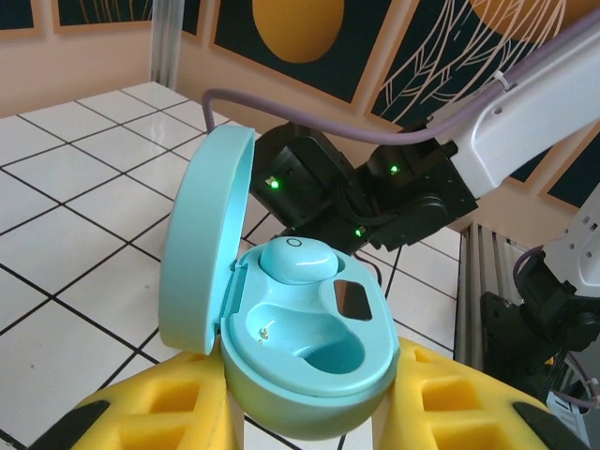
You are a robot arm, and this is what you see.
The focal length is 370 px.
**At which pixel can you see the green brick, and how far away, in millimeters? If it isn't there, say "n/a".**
n/a

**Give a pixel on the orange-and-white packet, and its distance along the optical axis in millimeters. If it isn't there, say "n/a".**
n/a

